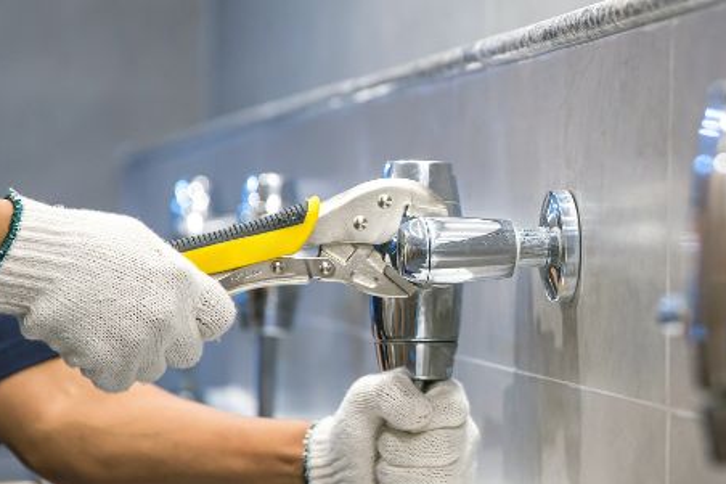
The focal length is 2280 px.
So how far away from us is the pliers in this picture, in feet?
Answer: 4.1 feet
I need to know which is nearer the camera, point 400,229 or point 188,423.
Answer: point 400,229
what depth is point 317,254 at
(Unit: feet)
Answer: 4.2 feet
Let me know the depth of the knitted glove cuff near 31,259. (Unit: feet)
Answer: 4.1 feet
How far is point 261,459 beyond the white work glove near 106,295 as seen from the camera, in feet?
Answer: 0.7 feet
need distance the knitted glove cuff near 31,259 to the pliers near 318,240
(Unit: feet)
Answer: 0.5 feet
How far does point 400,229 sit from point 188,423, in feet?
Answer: 1.1 feet
